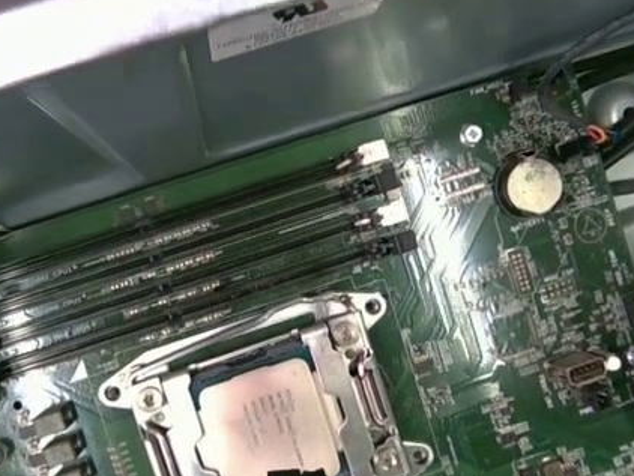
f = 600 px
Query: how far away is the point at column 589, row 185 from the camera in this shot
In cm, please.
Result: 22.4 cm, roughly.
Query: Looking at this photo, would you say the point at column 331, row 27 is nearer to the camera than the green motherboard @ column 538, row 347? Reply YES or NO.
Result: YES
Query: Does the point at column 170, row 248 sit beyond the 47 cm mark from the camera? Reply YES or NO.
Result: NO
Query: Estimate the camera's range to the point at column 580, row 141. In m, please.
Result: 0.217 m, roughly.
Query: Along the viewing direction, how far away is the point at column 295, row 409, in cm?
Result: The camera is 19.7 cm from the point at column 295, row 409.
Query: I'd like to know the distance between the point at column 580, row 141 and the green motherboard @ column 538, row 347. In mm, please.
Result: It's about 74 mm.
